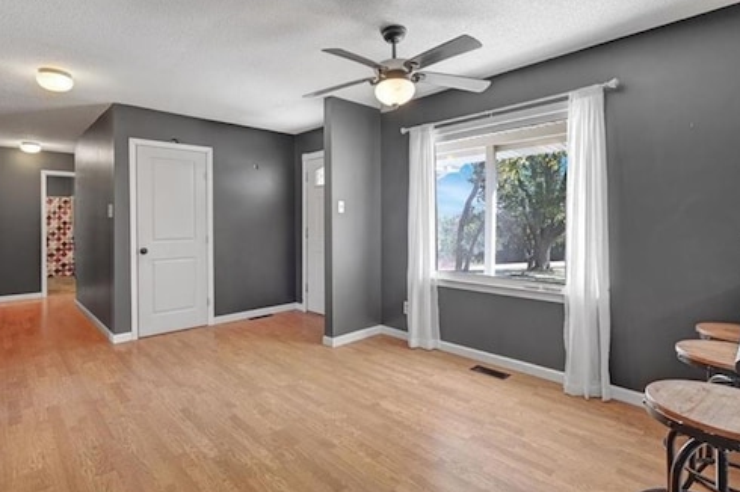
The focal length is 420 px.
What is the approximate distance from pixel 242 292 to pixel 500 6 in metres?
4.39

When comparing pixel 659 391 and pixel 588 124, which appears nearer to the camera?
pixel 659 391

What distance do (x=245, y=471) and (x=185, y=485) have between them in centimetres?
30

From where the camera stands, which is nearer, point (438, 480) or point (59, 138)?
point (438, 480)

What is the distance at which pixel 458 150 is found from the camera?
417 cm

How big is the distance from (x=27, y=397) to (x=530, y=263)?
4132 millimetres

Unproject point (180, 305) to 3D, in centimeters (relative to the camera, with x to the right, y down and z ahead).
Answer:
(-228, 71, 486)

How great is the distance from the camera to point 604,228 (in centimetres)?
317

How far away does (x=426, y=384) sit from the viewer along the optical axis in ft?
11.2

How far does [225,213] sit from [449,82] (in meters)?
3.54

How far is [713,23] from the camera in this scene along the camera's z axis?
2.75m

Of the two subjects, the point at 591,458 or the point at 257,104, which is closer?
the point at 591,458

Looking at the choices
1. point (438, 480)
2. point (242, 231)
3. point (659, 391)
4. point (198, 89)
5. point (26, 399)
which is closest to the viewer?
point (659, 391)

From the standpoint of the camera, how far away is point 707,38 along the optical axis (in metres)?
2.78

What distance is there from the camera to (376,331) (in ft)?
15.9

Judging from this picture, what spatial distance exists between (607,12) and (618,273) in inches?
69.0

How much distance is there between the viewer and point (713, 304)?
2816mm

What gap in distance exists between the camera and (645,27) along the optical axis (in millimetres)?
2942

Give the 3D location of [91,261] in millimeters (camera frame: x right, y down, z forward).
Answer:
(-3741, 210, 5331)

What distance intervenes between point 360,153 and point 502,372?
8.58 ft

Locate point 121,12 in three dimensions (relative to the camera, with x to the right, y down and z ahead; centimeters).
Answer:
(-153, -144, 243)

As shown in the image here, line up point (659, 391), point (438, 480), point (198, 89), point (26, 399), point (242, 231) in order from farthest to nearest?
point (242, 231) > point (198, 89) > point (26, 399) > point (438, 480) > point (659, 391)

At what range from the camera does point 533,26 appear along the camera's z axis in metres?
2.85
